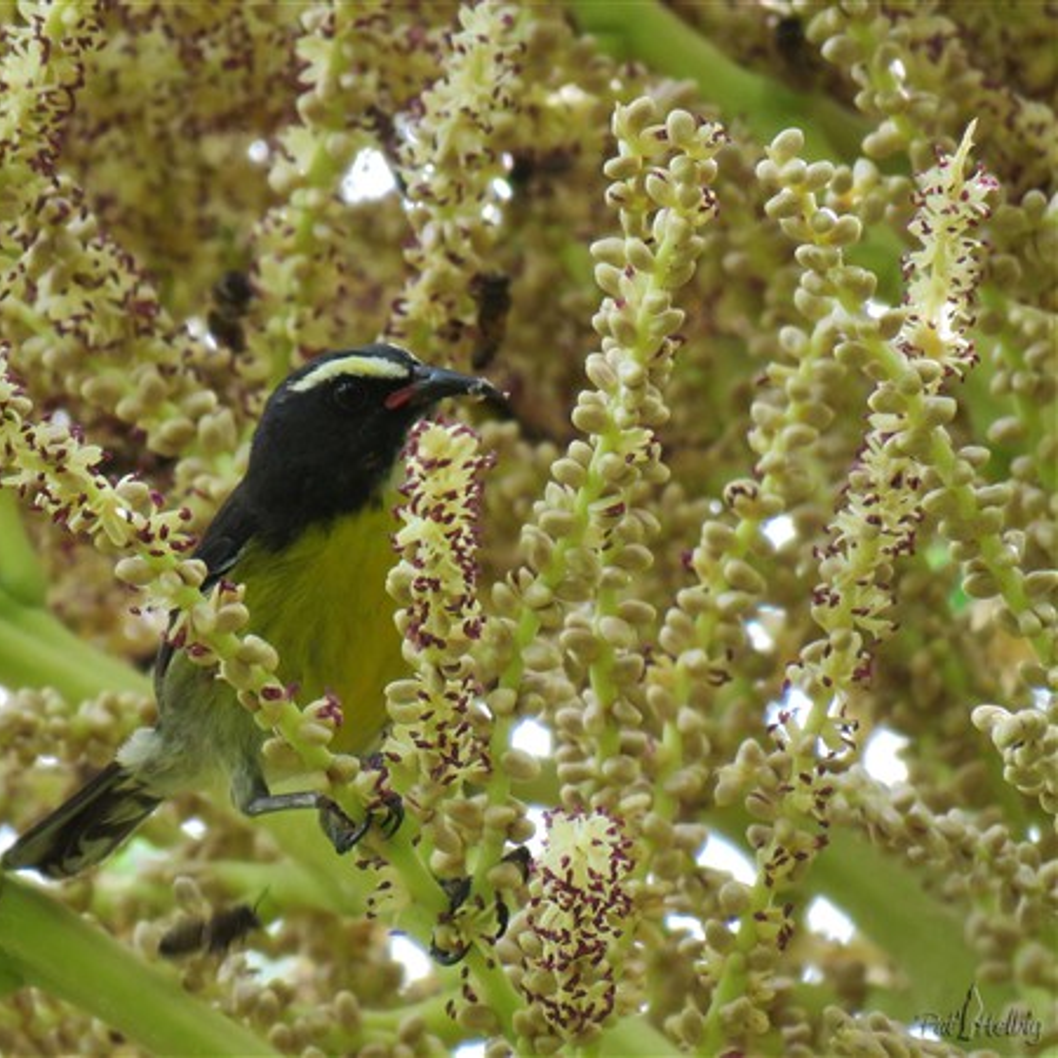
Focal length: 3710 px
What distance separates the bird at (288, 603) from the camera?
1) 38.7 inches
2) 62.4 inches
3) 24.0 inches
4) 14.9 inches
3) 24.0 inches
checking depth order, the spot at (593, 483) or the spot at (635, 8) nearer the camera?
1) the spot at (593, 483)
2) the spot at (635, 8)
1) the spot at (593, 483)
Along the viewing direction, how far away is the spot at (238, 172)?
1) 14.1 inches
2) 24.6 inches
2) 24.6 inches
